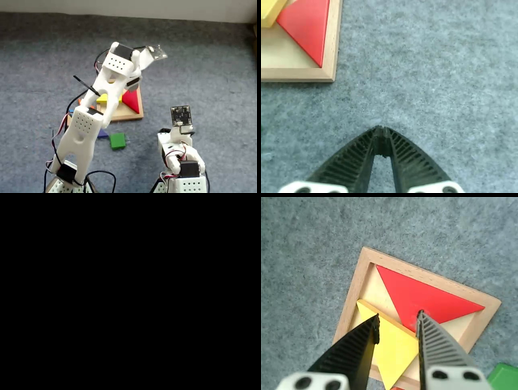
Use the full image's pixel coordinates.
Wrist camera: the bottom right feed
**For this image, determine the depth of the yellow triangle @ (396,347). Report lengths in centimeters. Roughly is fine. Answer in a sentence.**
The yellow triangle @ (396,347) appears at a camera distance of 16 cm.

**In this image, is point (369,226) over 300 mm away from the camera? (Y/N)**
N

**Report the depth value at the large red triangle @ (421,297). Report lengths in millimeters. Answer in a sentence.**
Seen from the camera, the large red triangle @ (421,297) lies at a depth of 151 mm.

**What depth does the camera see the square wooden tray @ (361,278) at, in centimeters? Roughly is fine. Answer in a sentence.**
The range from the camera to the square wooden tray @ (361,278) is 15 cm.

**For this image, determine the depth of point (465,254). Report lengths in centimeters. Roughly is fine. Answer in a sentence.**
Measured from the camera, point (465,254) is 15 cm away.

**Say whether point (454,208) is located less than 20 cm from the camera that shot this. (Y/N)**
Y

